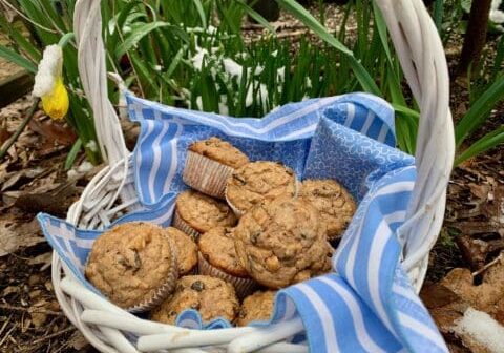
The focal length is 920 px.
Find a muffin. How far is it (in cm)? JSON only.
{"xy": [282, 242], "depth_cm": 71.5}
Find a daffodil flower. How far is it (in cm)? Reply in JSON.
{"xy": [51, 83], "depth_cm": 76.9}
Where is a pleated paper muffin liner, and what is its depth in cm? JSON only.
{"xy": [162, 289], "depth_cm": 73.9}
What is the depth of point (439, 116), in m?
0.64
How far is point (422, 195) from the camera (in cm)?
66.4
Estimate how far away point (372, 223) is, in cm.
66.4
